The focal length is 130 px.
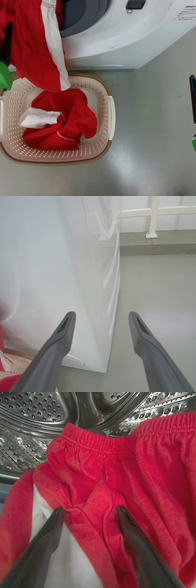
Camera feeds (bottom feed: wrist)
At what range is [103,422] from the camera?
349 millimetres

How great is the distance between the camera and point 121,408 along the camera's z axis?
1.067 ft

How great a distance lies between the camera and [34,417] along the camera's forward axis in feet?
1.044

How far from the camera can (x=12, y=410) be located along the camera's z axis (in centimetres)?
28.8

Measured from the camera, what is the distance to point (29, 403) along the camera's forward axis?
0.971 ft

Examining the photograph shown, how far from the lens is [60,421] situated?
13.62 inches

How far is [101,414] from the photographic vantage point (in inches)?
13.34
